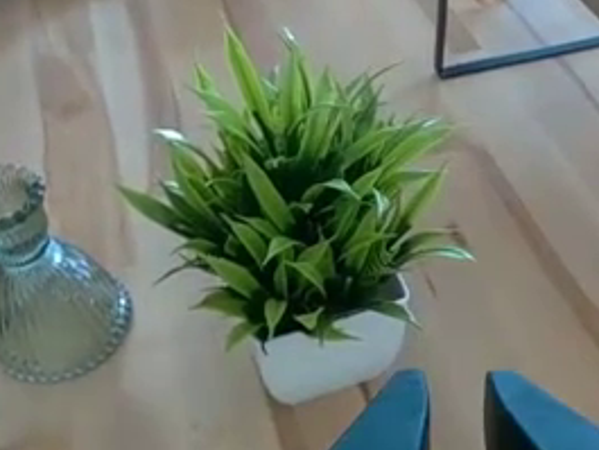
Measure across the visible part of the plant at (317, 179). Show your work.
Physical size ≈ 9.6 cm
Edges: (207, 308), (380, 108)
Size in the image = √((380 - 207)² + (308 - 108)²) = 264 px
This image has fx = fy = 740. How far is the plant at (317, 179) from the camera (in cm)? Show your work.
Depth = focal length × physical size / size in the image = 740 × 9.6 / 264 = 26.9 cm
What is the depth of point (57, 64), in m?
0.515
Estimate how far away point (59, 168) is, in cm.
44.7
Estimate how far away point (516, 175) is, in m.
0.455
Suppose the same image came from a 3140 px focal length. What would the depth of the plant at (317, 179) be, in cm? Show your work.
Depth = focal length × physical size / size in the image = 3140 × 9.6 / 264 = 114.2 cm
